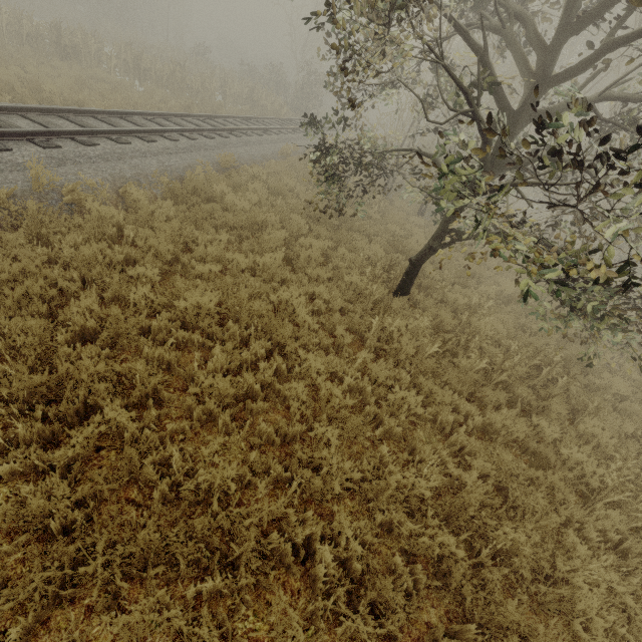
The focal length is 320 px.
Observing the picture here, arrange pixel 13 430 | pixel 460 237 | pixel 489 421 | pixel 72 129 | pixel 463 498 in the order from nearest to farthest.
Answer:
pixel 13 430
pixel 463 498
pixel 489 421
pixel 460 237
pixel 72 129

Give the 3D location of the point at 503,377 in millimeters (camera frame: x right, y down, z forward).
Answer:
(3470, 1080, 6117)

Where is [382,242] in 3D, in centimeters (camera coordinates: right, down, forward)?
(203, -259, 1055)

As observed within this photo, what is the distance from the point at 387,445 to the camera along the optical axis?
477 cm

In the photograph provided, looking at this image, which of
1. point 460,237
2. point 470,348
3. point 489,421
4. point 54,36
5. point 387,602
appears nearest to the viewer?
point 387,602

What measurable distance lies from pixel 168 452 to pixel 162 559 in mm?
1055

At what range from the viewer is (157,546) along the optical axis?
9.25 feet

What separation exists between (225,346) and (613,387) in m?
8.63

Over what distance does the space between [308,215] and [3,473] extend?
366 inches

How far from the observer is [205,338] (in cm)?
518

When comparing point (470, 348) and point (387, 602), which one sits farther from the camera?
point (470, 348)

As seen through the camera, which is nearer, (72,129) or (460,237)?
(460,237)

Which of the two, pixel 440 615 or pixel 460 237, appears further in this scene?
pixel 460 237

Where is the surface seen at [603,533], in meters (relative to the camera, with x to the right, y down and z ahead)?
(3.98, 2.99, 4.52)

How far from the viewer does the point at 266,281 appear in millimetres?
6961

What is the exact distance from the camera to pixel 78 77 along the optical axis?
43.6ft

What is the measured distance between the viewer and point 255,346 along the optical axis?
507cm

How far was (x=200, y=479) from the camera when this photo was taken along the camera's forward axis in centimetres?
315

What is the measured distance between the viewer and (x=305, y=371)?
5.14 meters

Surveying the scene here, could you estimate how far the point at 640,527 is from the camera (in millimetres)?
4934

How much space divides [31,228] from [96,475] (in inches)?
190

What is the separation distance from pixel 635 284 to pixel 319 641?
4495 mm
